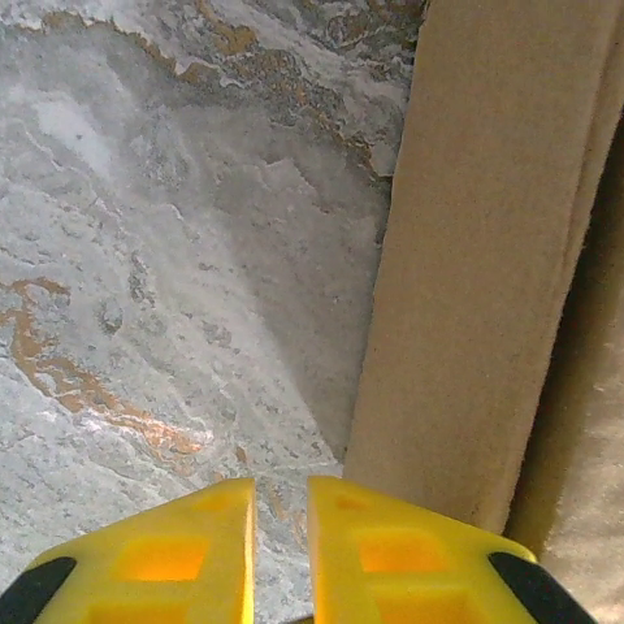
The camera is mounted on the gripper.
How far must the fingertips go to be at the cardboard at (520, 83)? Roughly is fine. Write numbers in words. Eighty millimetres.
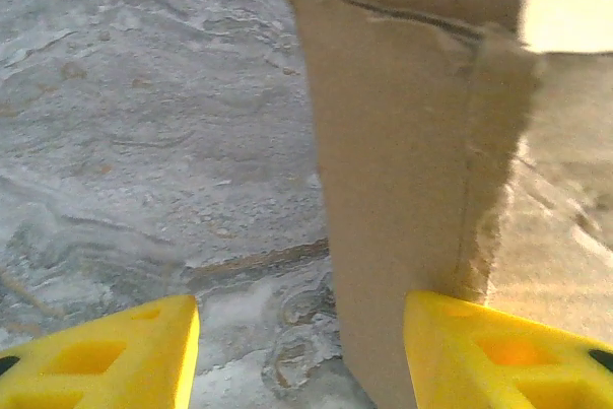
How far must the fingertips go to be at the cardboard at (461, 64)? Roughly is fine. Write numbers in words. Sixty-four millimetres.
